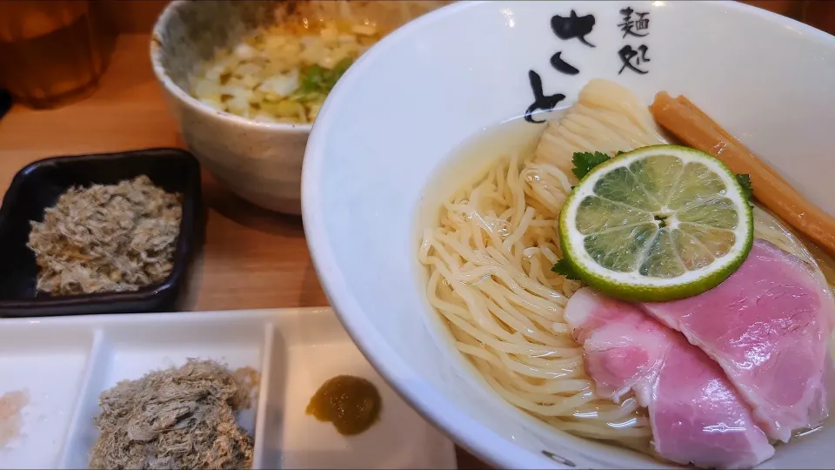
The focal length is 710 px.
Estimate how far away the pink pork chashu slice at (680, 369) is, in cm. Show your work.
Edge pixels: (578, 290), (752, 467)
Real size ~ 6.1 cm
Apparent size = sqrt((752 - 578)**2 + (467 - 290)**2) = 248 px
Depth = focal length * real size / apparent size = 710 * 6.1 / 248 = 17.5 cm
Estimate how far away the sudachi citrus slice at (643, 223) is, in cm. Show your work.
Edge pixels: (558, 223), (754, 223)
Real size ~ 5.3 cm
Apparent size = 754 - 558 = 196 px
Depth = focal length * real size / apparent size = 710 * 5.3 / 196 = 19.2 cm
